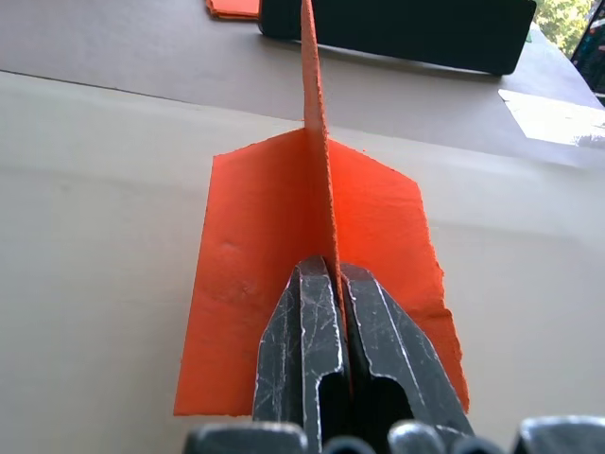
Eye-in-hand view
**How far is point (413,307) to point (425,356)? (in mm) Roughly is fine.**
about 45 mm

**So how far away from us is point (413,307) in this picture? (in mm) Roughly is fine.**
about 106 mm

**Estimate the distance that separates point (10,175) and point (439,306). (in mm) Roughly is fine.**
about 197 mm

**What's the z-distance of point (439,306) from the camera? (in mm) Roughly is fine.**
about 106 mm

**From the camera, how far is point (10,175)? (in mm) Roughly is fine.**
about 174 mm

